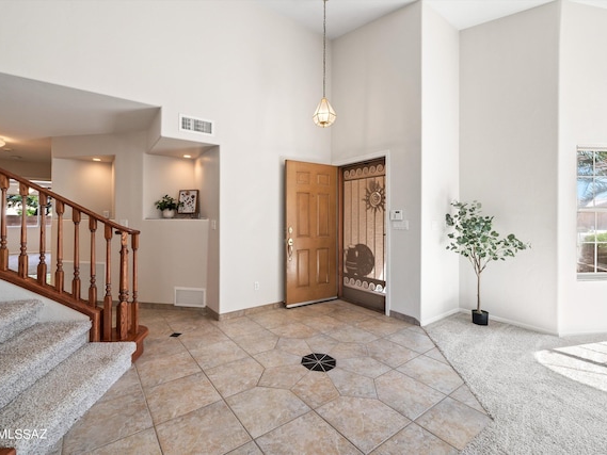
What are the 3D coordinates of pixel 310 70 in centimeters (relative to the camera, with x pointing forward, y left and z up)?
(443, -10, 242)

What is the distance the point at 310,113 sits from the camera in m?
4.43

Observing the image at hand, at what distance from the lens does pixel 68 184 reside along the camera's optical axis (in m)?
4.67

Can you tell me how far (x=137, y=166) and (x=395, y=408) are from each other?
4.48 m

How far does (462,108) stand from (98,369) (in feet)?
16.3

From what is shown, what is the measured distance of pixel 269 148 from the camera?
13.2 ft

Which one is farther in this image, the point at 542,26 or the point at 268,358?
the point at 542,26

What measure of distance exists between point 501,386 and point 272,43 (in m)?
4.64

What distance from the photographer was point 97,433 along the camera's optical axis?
167 cm

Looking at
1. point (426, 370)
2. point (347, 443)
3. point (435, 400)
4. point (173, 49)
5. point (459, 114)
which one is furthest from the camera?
point (459, 114)

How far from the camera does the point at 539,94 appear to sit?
3.43m

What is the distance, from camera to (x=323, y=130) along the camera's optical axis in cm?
456

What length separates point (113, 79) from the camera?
9.39 feet

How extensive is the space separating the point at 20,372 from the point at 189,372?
1076 millimetres

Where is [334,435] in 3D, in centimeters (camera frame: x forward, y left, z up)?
(171, -18, -124)

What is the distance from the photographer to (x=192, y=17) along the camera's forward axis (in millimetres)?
3326

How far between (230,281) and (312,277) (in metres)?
1.22

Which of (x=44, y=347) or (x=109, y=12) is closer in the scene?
(x=44, y=347)

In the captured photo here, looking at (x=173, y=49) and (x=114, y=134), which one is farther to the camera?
(x=114, y=134)

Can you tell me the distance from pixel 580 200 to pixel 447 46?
101 inches

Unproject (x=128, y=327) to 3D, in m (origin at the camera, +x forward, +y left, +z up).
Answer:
(2.72, 1.70, -0.97)

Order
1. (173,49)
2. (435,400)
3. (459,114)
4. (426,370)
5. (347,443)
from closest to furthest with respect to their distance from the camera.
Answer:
(347,443)
(435,400)
(426,370)
(173,49)
(459,114)

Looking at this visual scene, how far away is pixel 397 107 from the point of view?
3733 millimetres
